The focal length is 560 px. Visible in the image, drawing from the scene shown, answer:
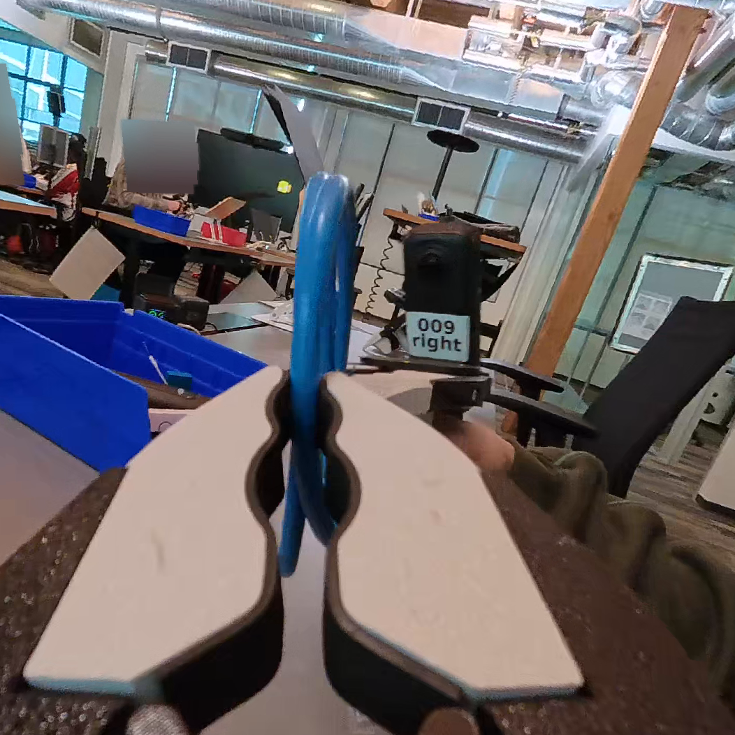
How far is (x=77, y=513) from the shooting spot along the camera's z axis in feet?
0.258

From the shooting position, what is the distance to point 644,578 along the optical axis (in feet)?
1.233

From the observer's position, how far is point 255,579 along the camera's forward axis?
7.1 centimetres

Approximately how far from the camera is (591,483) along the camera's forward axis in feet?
1.238

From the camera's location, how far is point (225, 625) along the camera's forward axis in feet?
0.210

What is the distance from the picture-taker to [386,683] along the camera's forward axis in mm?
66

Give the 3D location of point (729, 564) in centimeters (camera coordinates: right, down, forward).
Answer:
(23.8, 13.7, 39.4)

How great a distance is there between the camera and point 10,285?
160.57 inches

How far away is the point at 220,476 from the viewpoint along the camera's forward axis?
8.9cm

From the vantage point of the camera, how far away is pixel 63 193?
4.690 meters
